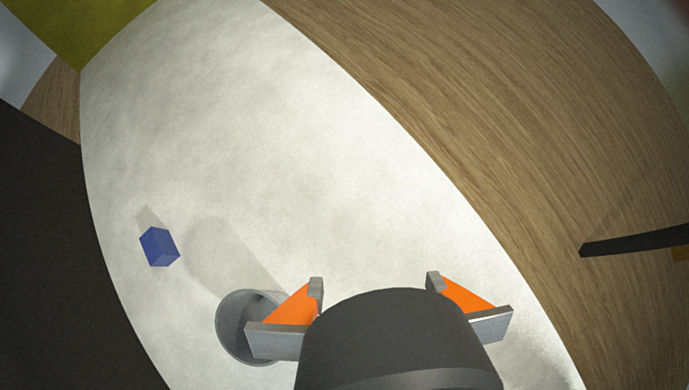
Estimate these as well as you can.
sensor-to-cup at 236,319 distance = 24.4 centimetres
the block at 158,247/the spot at 275,126 farther from lens = The spot at 275,126
nearer to lens (the spot at 363,18 / the spot at 274,136) = The spot at 274,136
the spot at 178,94-the spot at 545,231 closer to camera = The spot at 178,94
depth reading for the spot at 207,195 = 33.3 centimetres
the spot at 552,71 camera depth = 121.1 centimetres
distance between the spot at 274,136 and the cup at 236,319 = 24.3 centimetres
